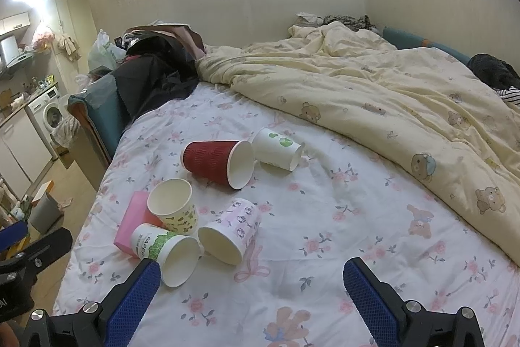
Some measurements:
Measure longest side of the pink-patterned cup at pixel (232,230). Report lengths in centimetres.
I'd say 9.0 centimetres.
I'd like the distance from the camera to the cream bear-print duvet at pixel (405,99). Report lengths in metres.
I'd estimate 0.443 metres.
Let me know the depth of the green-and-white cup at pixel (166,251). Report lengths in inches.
Its depth is about 9.7 inches.
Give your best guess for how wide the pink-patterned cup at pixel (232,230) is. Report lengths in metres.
I'd estimate 0.055 metres.
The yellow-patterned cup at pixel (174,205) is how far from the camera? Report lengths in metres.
It's about 0.303 metres away.
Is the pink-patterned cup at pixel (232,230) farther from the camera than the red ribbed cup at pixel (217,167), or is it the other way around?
The red ribbed cup, it's more distant.
